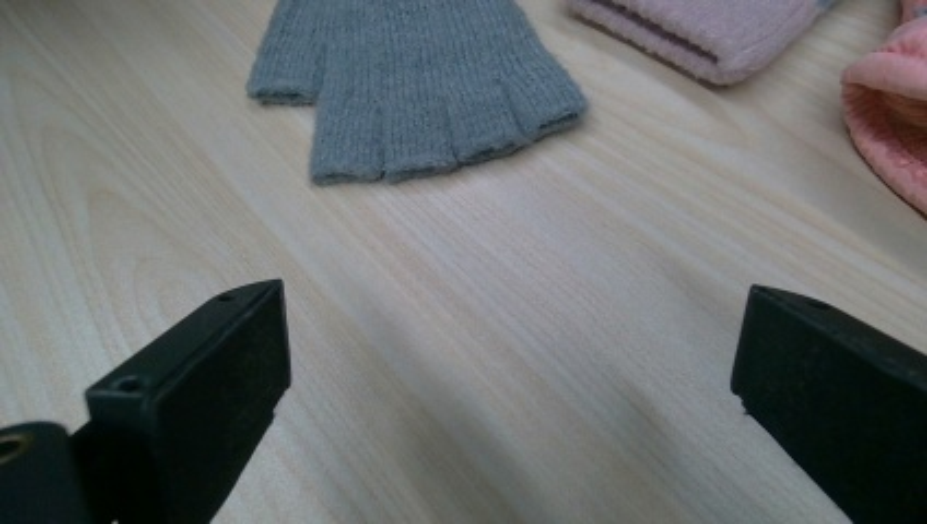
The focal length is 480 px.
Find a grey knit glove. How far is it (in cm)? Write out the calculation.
Location: (436, 79)
Opposite edges: (250, 91), (580, 91)
Span in pixels = 580 - 250 = 330 px
Real span ≈ 11.8 cm
Distance = focal length × real span / span in pixels = 480 × 11.8 / 330 = 17.2 cm
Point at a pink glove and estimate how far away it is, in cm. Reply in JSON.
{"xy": [886, 79], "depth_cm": 12.7}
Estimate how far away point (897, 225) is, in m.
0.139
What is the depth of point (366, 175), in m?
0.157
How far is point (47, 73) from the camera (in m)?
0.195
